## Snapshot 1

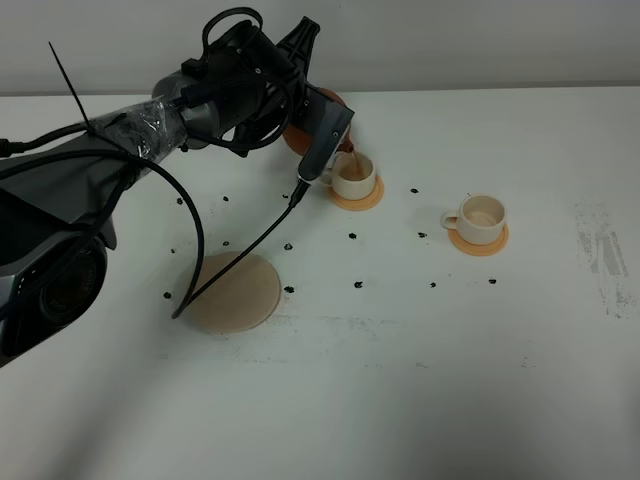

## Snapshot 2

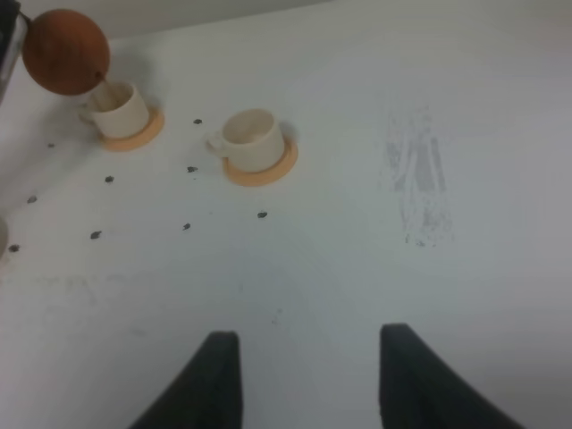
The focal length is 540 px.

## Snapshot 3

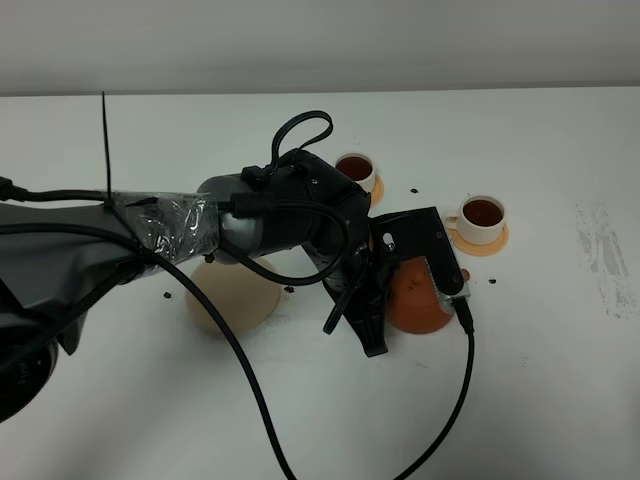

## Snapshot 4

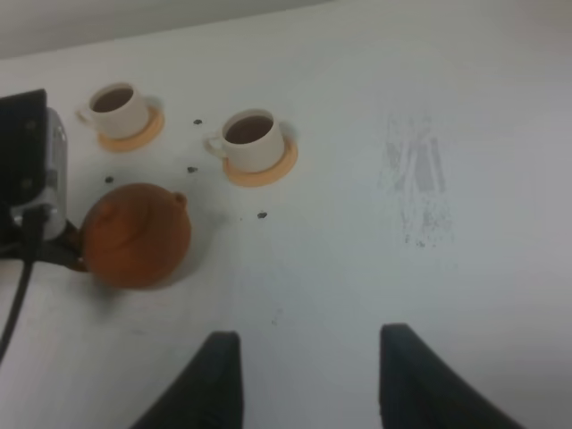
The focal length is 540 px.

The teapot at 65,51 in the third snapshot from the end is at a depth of 49 centimeters.
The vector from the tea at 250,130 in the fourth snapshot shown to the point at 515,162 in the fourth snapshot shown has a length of 23 centimeters.
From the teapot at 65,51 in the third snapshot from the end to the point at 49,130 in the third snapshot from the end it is 17 centimeters.
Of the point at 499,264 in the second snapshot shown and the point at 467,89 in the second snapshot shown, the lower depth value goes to the point at 499,264 in the second snapshot shown.
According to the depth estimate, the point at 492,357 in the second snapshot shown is 35 centimeters from the camera.
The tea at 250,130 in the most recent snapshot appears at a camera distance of 51 centimeters.
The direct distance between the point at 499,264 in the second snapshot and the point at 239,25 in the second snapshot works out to 46 centimeters.
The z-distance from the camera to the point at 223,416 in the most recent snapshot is 10 centimeters.
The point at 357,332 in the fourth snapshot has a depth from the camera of 38 centimeters.
